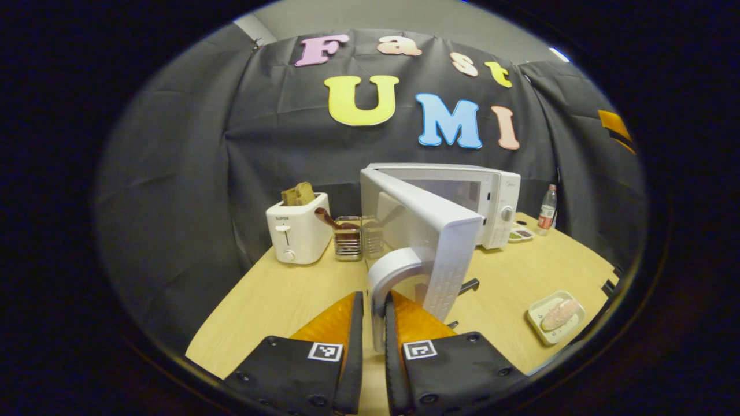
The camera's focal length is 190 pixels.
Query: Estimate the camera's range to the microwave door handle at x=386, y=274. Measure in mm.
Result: 115 mm
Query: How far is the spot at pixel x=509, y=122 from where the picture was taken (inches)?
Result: 29.0 in
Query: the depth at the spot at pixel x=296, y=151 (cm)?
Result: 71.1 cm
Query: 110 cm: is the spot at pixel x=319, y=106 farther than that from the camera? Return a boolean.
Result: False
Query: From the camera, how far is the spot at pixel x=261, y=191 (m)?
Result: 0.747 m
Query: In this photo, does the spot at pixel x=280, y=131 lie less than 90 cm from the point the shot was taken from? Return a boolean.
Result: True
